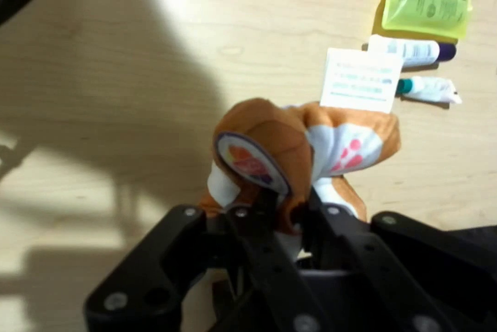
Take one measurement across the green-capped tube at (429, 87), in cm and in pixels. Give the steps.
Actual size ≈ 2.2 cm
Edge pixels: (428, 102), (430, 77)
Size in pixels = √((430 − 428)² + (102 − 77)²) = 25 px
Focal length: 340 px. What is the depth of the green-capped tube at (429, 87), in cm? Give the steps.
Depth = focal length × actual size ÷ size in pixels = 340 × 2.2 ÷ 25 = 29.9 cm
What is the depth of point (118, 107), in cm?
22.1
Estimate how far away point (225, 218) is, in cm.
12.3
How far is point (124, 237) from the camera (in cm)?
23.3
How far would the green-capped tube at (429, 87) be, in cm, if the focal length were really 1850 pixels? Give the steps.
Depth = focal length × actual size ÷ size in pixels = 1850 × 2.2 ÷ 25 = 162.8 cm
